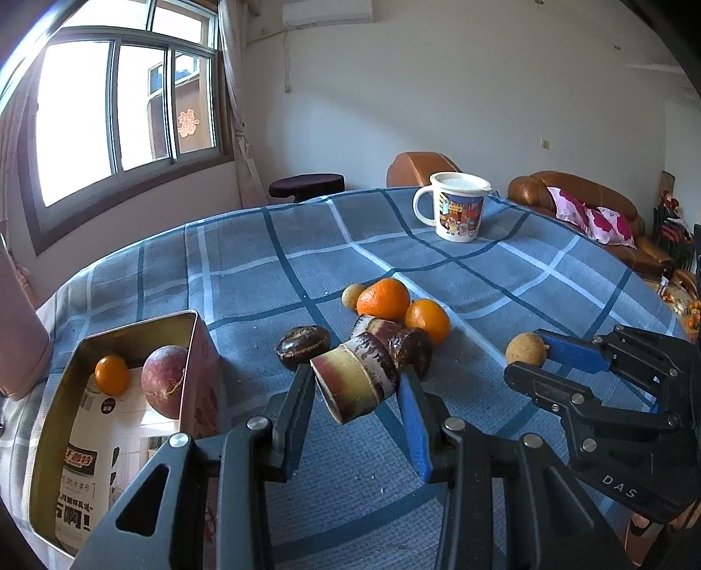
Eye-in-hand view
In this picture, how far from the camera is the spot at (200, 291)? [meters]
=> ~0.286 m
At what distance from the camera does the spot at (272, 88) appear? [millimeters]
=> ~1834 mm
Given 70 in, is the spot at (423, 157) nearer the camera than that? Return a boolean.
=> true
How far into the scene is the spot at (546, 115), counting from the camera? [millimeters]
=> ~1670 mm
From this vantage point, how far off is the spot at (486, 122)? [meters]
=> ~1.871 m
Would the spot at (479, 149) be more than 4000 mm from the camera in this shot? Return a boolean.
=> false
